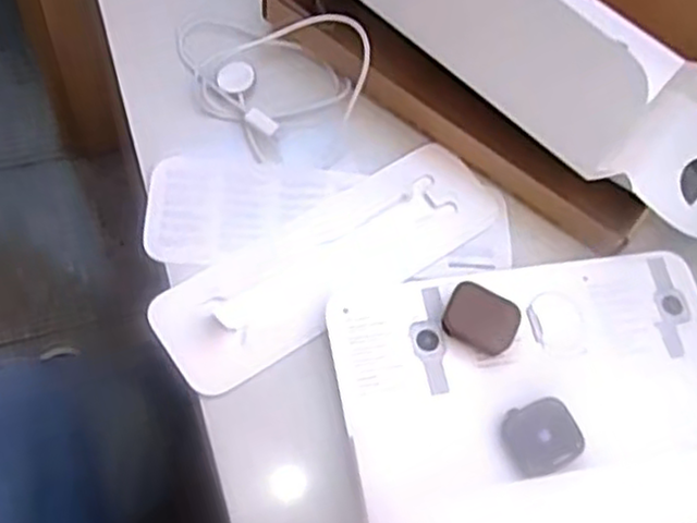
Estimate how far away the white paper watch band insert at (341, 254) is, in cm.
50.0
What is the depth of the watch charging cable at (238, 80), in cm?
53.0
